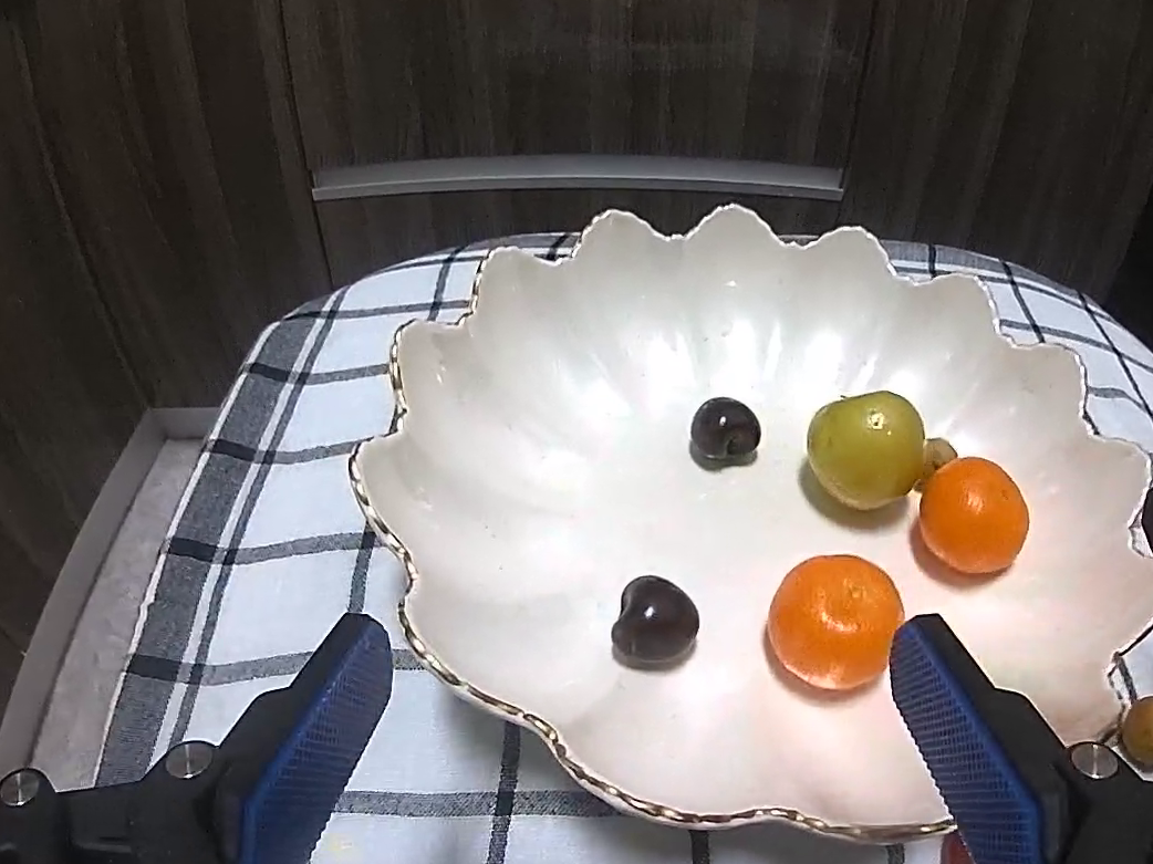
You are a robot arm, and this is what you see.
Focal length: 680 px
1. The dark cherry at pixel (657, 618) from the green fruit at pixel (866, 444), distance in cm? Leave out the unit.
10.7
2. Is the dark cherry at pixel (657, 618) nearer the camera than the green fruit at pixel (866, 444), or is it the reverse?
dark cherry
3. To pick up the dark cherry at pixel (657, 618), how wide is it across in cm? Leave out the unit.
2.6
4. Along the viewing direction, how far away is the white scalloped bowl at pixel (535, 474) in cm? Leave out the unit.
27.1
